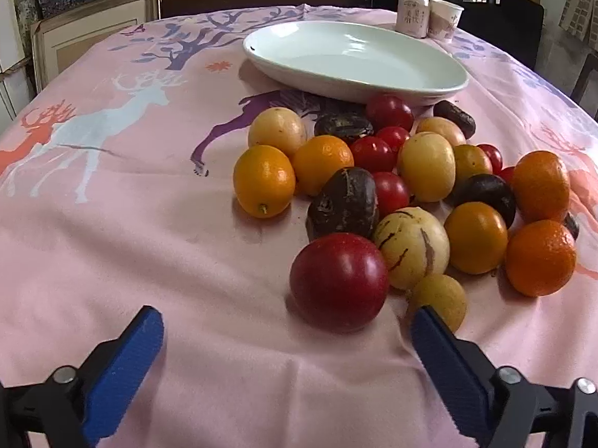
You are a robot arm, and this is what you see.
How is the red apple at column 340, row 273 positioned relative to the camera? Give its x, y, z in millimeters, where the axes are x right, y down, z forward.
(20, 19, 116)

